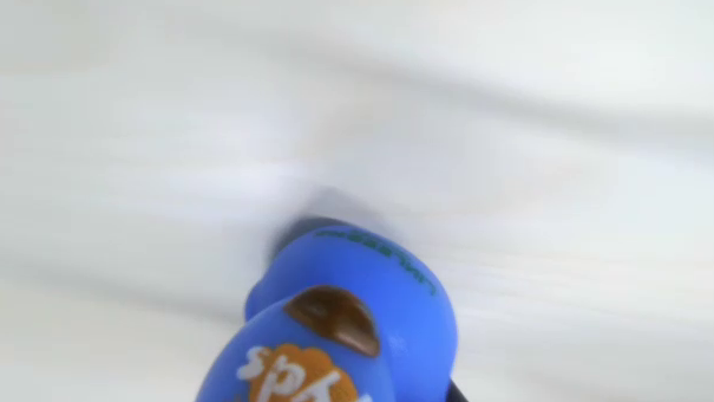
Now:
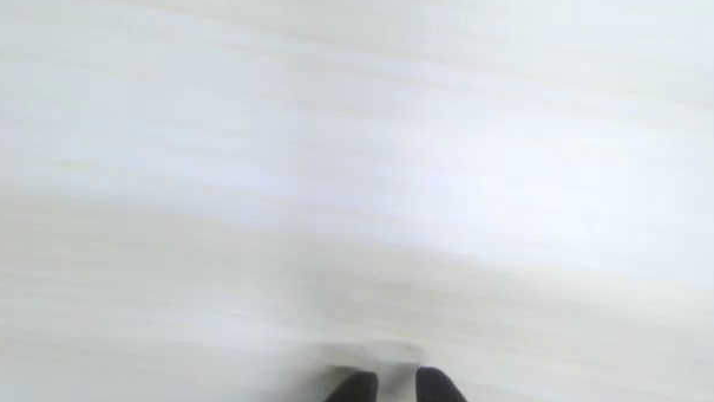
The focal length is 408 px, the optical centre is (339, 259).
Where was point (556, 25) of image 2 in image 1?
out of view
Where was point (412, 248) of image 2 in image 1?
out of view
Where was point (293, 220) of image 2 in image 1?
out of view
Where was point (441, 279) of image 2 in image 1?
out of view
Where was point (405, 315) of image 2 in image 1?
out of view
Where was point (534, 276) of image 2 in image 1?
out of view
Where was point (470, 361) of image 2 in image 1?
out of view
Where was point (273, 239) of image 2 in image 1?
out of view
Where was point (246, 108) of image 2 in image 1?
out of view
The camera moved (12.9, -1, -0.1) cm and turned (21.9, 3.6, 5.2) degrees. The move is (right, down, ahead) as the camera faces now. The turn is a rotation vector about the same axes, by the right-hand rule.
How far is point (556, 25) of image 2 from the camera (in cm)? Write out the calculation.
Match in image 1: out of view, so can't triangulate
Depth ≈ 12.3 cm
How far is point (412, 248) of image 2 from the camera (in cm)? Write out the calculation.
Match in image 1: out of view, so can't triangulate
Depth ≈ 12.2 cm
